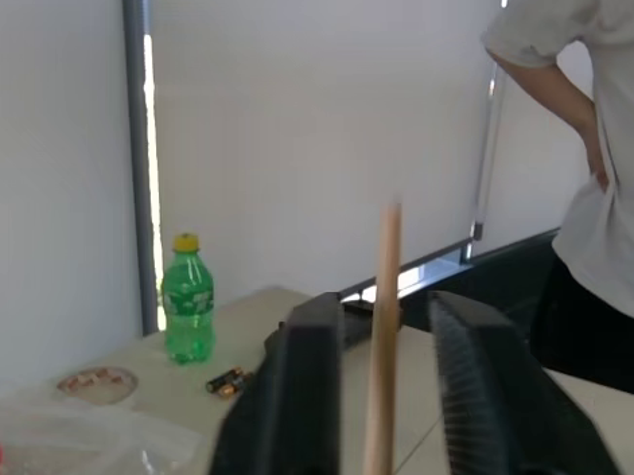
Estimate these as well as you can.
[request] Depth to the spot at pixel (x=168, y=269), please.
[reply] approx. 66 cm
[request] Depth to the spot at pixel (x=148, y=226), please.
[reply] approx. 99 cm
[request] Depth to the spot at pixel (x=214, y=341), please.
[reply] approx. 73 cm
[request] Depth to the spot at pixel (x=312, y=412), please.
[reply] approx. 7 cm
[request] Depth to the spot at pixel (x=602, y=156), please.
[reply] approx. 90 cm
